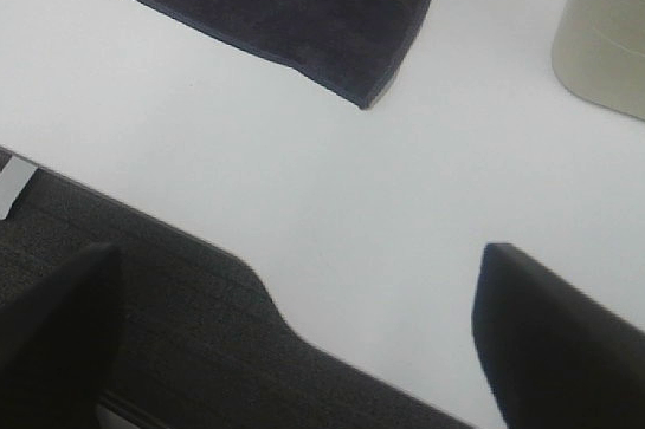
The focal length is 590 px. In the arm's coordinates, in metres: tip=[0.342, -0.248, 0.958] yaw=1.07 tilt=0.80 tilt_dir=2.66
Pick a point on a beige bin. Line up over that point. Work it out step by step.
Beige bin: at (614, 46)
Spot straight below the gripper: (299, 382)
Error right in the image ≈ 0.167 m
Error up in the image ≈ 0.149 m
Image right, in the arm's axes = (cos(yaw), sin(yaw)) = (cos(1.07), sin(1.07)) = (0.480, 0.877)
Image up, in the arm's axes = (-sin(yaw), cos(yaw)) = (-0.877, 0.480)
Move = error right × image right + error up × image up = 0.167 × (0.480, 0.877) + 0.149 × (-0.877, 0.480) = (-0.051, 0.218) m
Goal = tip + move = (0.342, -0.248) + (-0.051, 0.218) = (0.291, -0.030) m
Length of the move = √((-0.051)² + 0.218²) = 0.224 m
Lined up before the move (within 0.02 m)? 0.224 ≥ 0.02, so no
